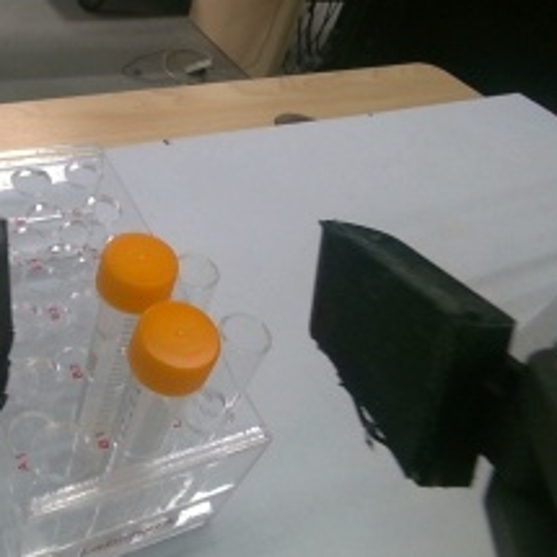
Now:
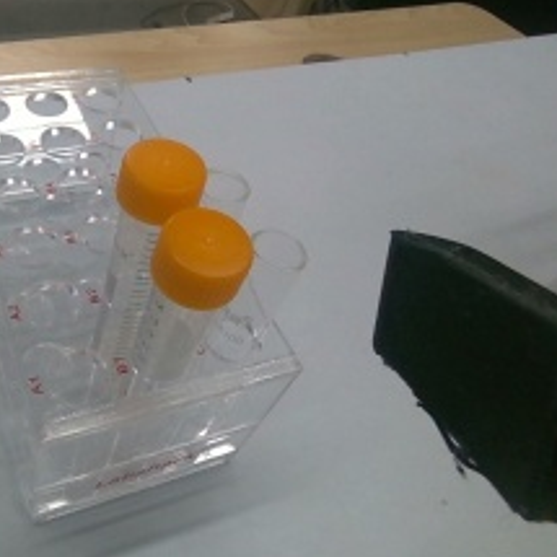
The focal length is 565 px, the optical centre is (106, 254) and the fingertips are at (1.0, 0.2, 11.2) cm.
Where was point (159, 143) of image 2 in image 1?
[134, 237]
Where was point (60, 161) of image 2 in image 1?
[44, 232]
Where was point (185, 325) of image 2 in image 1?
[161, 405]
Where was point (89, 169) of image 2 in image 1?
[71, 244]
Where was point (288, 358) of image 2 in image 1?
[260, 430]
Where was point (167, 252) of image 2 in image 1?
[141, 344]
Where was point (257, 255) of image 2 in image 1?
[225, 340]
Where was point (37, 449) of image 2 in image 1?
[24, 523]
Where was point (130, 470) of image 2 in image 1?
[113, 537]
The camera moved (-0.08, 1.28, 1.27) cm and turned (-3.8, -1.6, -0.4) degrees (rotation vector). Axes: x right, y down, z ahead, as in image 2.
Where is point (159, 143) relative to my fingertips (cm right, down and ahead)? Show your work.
In image 1: (134, 237)
Lens distortion: small
With the camera's turn undone = (134, 237) rotated by (3.8, 1.6, 0.4) degrees = (150, 200)
Shift in y = 200 - 143 = 57 px
Pixels from centre = 200 - 254 = -54 px
Depth = (focal length * move down - pixels from centre * move ahead) / shift = (565 * 1.28 - (-54) * 1.27) / 57 = (723.2 - (-68.58)) / 57 = 791.78 / 57 = 13.9 cm
Right of the camera = (x - centre x) * depth / focal length = (159 - 106) * 13.9 / 565 = 1.3 cm
Down from the camera = (y - centre y) * depth / focal length = (143 - 254) * 13.9 / 565 = -2.7 cm
From the fingertips = (right, down, depth) - fingertips = (1.3, -2.7, 13.9) - (1.0, 0.2, 11.2) = (0.3, -2.9, 2.7) cm
Between the fingers? no
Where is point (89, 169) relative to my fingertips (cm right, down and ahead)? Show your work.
In image 1: (71, 244)
Lens distortion: small
With the camera's turn undone = (71, 244) rotated by (3.8, 1.6, 0.4) degrees = (87, 206)
Shift in y = 206 - 169 = 37 px
Pixels from centre = 206 - 254 = -48 px
Depth = (focal length * move down - pixels from centre * move ahead) / shift = (565 * 1.28 - (-48) * 1.27) / 37 = (723.2 - (-60.96)) / 37 = 784.16 / 37 = 21.2 cm
Right of the camera = (x - centre x) * depth / focal length = (89 - 106) * 21.2 / 565 = -0.6 cm
Down from the camera = (y - centre y) * depth / focal length = (169 - 254) * 21.2 / 565 = -3.2 cm
From the fingertips = (right, down, depth) - fingertips = (-0.6, -3.2, 21.2) - (1.0, 0.2, 11.2) = (-1.6, -3.4, 10.0) cm
Between the fingers? no
